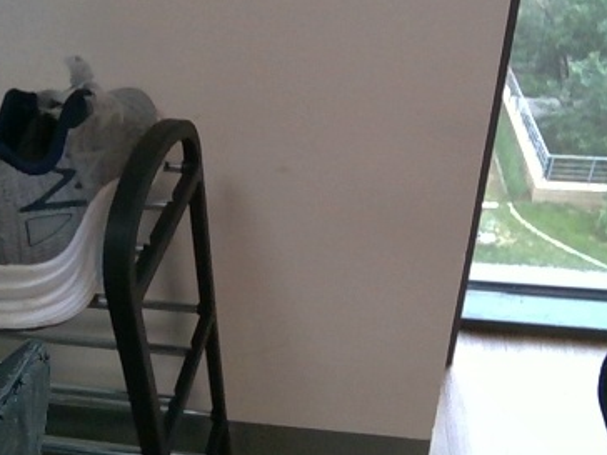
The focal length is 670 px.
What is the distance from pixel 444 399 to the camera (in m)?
0.992

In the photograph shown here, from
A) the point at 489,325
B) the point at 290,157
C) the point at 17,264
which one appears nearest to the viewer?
the point at 17,264

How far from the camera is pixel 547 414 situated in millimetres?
982

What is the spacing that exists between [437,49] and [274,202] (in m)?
0.194

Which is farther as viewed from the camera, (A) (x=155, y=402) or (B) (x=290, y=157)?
(B) (x=290, y=157)

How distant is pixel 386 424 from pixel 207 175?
1.238 feet

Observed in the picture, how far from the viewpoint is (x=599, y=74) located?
3.040 feet

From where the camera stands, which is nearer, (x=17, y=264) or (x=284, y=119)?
(x=17, y=264)

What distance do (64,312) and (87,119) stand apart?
11.8cm

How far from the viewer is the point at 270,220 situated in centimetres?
61.3

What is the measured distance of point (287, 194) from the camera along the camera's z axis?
596mm

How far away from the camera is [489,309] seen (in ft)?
3.671

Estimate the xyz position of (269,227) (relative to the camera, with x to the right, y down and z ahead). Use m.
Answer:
(-0.032, 0.000, 0.616)

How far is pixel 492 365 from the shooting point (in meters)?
1.053

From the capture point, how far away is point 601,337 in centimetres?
111.5

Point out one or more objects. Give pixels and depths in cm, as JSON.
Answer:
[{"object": "white wall", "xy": [321, 7], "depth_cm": 50.2}]

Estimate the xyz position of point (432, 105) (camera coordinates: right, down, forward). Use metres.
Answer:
(0.104, -0.099, 0.543)

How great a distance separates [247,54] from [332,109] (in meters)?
0.083
